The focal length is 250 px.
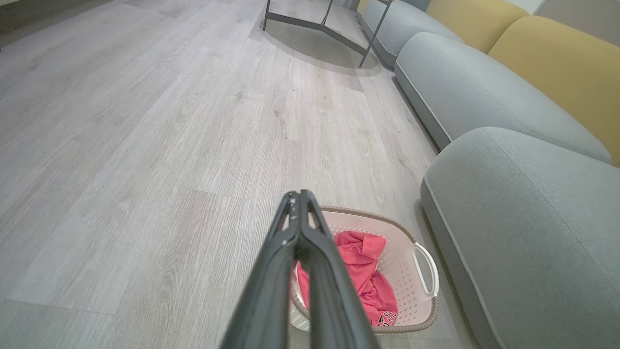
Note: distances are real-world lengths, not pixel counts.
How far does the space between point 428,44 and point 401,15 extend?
59.9 centimetres

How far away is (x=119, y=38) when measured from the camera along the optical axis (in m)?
1.052

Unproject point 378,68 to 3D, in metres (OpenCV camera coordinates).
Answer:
(0.517, -0.814, 1.841)

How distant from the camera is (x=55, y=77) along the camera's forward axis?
777mm

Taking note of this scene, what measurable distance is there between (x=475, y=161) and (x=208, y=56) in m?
1.219

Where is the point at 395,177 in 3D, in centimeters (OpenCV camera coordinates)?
(32.8, 1.1, 95.3)

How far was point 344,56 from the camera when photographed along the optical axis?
1.813 metres

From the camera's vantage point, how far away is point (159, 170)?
66.1 centimetres

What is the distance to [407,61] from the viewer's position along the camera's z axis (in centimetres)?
158.6

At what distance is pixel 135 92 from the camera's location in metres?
0.842

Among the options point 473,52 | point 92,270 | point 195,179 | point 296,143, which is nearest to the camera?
point 92,270

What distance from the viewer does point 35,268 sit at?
43.5 centimetres

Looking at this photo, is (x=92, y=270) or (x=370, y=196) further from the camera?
(x=370, y=196)

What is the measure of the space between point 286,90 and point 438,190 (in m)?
0.807

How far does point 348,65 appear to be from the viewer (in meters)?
1.683

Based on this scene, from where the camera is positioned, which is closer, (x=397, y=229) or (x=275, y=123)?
(x=397, y=229)

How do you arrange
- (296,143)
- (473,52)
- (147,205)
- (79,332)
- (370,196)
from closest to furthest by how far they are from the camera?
1. (79,332)
2. (147,205)
3. (370,196)
4. (296,143)
5. (473,52)

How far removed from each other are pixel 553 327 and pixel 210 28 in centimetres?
184.3

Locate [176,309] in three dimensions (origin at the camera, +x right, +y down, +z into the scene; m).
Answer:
(-0.256, 0.257, 0.463)

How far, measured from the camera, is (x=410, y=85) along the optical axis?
1.490 m

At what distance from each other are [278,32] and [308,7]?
1183 millimetres

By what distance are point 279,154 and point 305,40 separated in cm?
130.8

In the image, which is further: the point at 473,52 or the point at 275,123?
the point at 473,52
